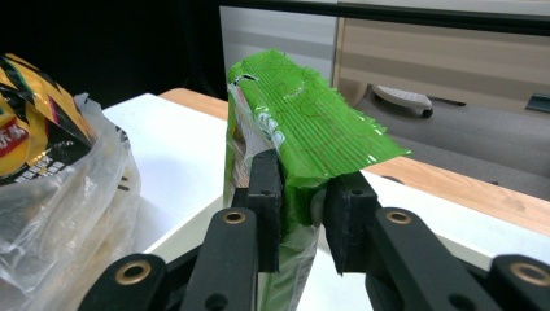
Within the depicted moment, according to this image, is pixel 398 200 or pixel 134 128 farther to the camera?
pixel 134 128

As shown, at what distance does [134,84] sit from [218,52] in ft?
1.51

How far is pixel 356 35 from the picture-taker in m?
1.30

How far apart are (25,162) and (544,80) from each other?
1429mm

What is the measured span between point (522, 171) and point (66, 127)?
1.69m

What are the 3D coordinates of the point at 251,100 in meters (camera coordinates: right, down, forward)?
(-0.010, -0.024, 0.125)

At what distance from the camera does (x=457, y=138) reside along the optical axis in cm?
152.1

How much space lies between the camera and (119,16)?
1261 mm

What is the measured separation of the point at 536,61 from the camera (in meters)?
0.99

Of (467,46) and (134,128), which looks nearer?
(134,128)

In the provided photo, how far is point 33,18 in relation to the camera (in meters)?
1.04

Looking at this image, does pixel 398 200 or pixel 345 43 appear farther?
pixel 345 43

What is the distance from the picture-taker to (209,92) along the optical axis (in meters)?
1.60

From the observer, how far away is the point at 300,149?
90 mm

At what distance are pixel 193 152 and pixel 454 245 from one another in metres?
0.36

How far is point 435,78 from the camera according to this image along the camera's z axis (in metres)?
1.20

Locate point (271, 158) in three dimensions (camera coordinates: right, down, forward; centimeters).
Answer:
(-0.1, 0.1, 9.5)
